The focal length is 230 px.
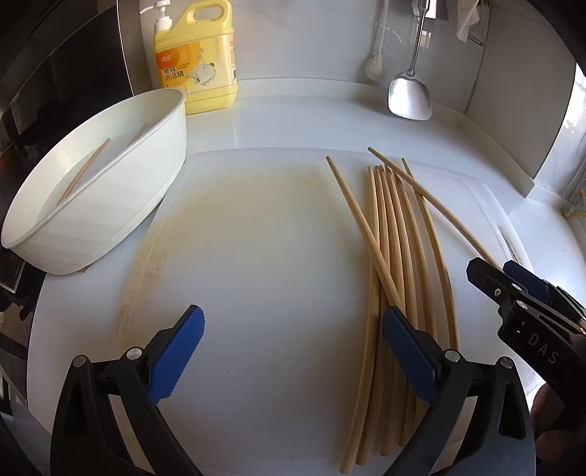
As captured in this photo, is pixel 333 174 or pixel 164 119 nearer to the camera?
pixel 164 119

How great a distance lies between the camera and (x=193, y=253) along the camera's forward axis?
14.7cm

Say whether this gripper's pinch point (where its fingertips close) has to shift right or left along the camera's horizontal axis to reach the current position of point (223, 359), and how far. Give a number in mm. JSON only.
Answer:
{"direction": "left", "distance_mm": 38}

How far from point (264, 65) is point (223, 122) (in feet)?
0.58

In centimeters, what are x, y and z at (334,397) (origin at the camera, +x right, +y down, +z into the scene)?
(2.2, 8.0, 9.7)

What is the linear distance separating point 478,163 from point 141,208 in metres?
0.49

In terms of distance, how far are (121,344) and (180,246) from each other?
84 mm

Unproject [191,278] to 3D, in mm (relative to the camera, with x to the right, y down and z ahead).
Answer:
(-67, 22, 135)

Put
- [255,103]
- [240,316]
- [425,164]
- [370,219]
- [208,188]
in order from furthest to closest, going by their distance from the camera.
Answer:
[255,103]
[425,164]
[208,188]
[370,219]
[240,316]

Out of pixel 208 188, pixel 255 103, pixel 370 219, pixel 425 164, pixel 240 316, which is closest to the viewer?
pixel 240 316

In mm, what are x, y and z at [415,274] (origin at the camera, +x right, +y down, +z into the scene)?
(83, 20, 136)

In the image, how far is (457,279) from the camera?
0.14m

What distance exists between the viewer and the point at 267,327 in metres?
0.12

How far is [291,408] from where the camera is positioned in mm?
94

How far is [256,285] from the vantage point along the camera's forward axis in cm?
13.5

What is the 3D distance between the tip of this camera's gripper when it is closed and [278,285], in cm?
1.4

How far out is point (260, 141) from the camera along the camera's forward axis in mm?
250

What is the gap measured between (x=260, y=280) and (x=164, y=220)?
0.328 feet

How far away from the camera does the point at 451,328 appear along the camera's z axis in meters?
0.11

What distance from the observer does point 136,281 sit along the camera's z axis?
132mm

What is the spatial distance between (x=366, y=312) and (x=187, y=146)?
277 mm

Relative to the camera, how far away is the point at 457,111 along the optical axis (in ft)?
1.20

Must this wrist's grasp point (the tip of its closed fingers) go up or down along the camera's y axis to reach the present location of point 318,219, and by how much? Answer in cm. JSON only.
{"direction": "up", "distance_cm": 5.4}

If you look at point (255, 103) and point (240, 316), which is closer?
point (240, 316)

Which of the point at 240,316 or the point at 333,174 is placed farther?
the point at 333,174

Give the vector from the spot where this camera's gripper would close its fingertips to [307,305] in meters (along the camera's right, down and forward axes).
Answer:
(0.009, 0.001, -0.003)

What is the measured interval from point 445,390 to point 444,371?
0.039 ft
